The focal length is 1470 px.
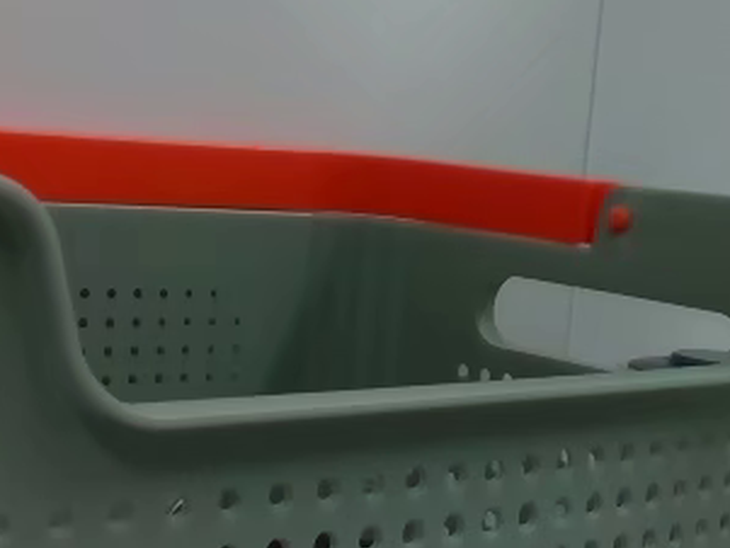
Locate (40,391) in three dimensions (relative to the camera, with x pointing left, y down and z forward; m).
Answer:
(0.049, 0.018, 0.224)

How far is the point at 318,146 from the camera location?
58.3 centimetres

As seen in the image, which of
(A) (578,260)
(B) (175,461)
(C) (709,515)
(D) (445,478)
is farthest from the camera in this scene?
(A) (578,260)

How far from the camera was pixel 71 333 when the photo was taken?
22.1 cm

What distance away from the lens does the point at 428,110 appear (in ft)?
2.01

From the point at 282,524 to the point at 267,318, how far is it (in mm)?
302

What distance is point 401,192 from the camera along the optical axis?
1.842 feet

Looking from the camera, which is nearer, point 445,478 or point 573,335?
point 445,478

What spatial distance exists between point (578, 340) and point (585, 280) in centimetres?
19.1

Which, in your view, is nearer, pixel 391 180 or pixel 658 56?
pixel 391 180

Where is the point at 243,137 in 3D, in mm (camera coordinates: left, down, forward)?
(46, -52, 560)

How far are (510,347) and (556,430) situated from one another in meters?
0.23

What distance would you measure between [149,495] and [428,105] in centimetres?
39.3

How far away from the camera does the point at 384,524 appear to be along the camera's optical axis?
0.889 ft

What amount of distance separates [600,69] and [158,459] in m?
0.47

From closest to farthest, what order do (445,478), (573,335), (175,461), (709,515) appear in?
1. (175,461)
2. (445,478)
3. (709,515)
4. (573,335)

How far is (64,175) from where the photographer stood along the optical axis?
50.6 centimetres

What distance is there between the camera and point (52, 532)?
9.06 inches

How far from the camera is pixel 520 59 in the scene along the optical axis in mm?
639

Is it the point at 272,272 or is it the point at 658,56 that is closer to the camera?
the point at 272,272

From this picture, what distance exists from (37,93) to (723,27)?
0.36 metres

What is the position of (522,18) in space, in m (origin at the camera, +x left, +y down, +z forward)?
(-0.068, -0.111, 0.636)

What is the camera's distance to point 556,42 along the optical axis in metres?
0.65
